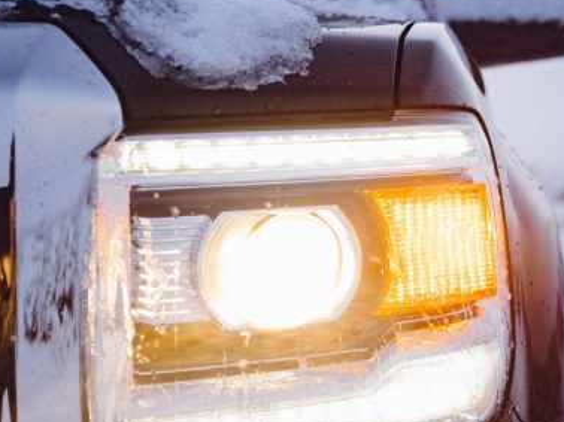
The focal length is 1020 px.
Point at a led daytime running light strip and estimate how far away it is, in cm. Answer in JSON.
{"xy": [331, 416], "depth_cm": 83.0}
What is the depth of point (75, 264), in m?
0.78
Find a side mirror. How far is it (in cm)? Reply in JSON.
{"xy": [515, 18], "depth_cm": 189.1}
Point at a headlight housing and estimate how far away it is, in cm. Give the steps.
Location: (293, 295)
Opposite edges: (87, 358), (502, 233)
Size in the image = √((502 - 87)² + (358 - 233)²) = 433 px
Actual size ≈ 35.1 cm
Depth = focal length × actual size / size in the image = 1020 × 35.1 / 433 = 82.7 cm
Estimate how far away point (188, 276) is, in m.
0.81
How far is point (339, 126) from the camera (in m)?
0.86
